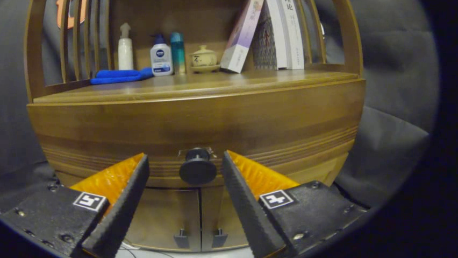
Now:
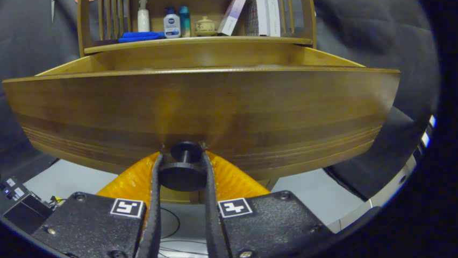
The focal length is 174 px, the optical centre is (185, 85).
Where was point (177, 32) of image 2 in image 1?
[168, 67]
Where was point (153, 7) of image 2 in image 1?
[138, 35]
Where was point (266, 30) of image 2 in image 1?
[286, 61]
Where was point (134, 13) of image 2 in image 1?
[114, 43]
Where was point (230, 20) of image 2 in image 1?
[239, 50]
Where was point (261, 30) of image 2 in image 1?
[280, 62]
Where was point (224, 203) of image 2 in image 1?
on the gripper
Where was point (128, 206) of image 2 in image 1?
on the gripper
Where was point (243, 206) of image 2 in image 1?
on the gripper
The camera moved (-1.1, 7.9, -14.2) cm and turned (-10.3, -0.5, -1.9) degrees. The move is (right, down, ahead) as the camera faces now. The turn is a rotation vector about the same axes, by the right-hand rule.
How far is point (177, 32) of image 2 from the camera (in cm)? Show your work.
In image 1: (168, 67)
Lens distortion: too large to triangulate
Depth ~ 61.5 cm
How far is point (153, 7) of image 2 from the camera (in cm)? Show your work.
In image 1: (138, 35)
Lens distortion: too large to triangulate
Depth ~ 61.9 cm
